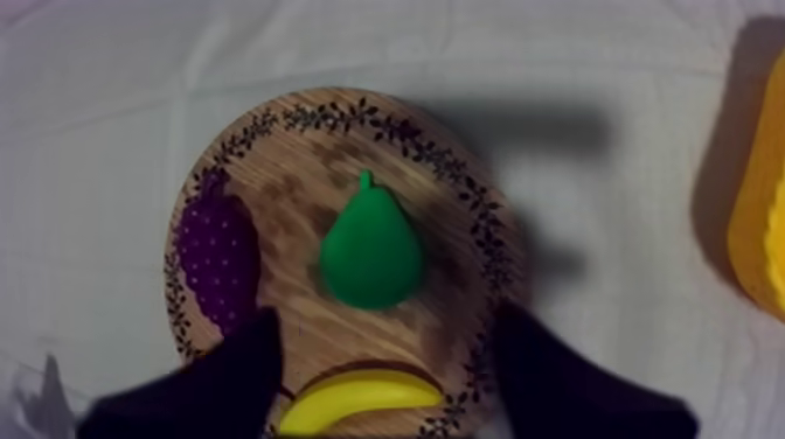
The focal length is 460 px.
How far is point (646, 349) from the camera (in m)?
0.27
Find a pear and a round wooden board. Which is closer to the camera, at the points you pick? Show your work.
Pear: pixel (372, 263), depth ≈ 27.2 cm
Round wooden board: pixel (292, 151), depth ≈ 33.2 cm
Compare the depths: 27.2 < 33.2
Answer: pear
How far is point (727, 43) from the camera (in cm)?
25.4
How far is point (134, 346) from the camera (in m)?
0.39
